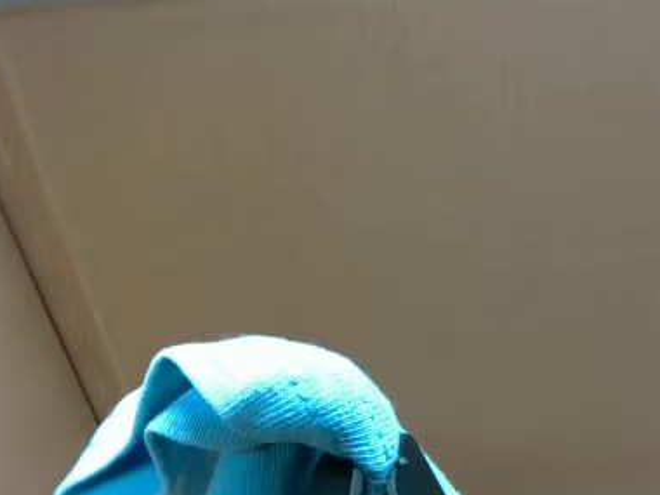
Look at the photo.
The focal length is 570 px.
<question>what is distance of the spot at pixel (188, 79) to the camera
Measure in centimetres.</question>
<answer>51.4 cm</answer>
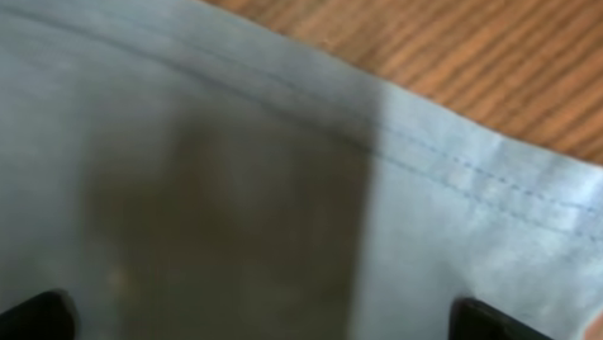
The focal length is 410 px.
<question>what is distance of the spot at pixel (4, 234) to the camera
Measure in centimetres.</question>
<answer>9.4 cm</answer>
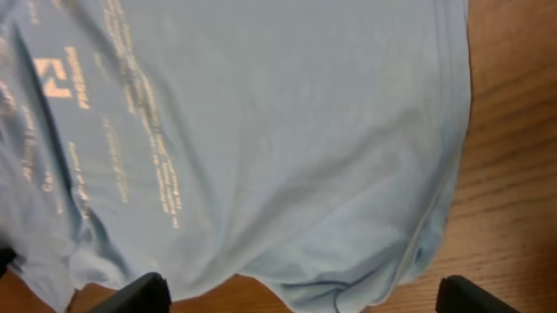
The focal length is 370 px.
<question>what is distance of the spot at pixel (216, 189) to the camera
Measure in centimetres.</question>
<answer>31.1 cm</answer>
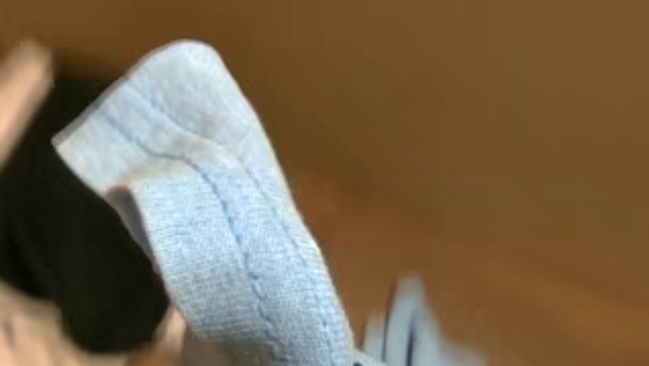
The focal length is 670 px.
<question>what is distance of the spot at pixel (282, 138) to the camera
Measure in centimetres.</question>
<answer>70.3 cm</answer>
